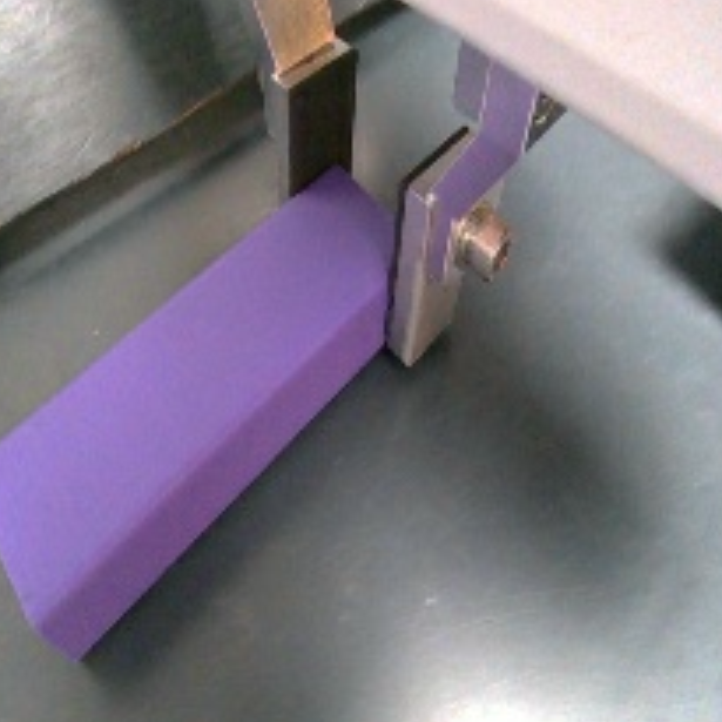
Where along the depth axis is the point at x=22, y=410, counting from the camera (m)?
Roughly 0.133 meters.
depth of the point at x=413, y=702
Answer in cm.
I'd say 10.9 centimeters.
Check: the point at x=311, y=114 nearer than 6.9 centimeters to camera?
Nope
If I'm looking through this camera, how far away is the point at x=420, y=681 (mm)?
That's 110 millimeters.
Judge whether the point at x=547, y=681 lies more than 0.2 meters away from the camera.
Nope
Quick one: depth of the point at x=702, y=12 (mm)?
It's 60 millimeters away.
